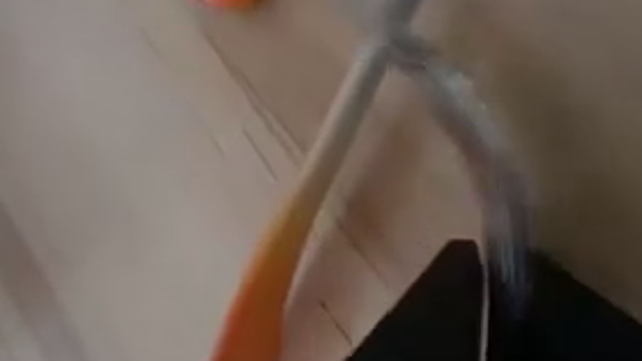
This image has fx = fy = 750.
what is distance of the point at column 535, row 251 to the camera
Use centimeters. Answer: Around 9.8 cm.
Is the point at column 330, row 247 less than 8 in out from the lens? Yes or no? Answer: Yes.
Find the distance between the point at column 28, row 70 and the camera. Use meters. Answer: Around 0.207 m.
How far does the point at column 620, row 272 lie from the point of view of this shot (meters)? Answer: Around 0.095 m.
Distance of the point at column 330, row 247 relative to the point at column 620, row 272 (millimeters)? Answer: Around 56 mm.
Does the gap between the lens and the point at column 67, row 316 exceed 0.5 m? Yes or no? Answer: No.
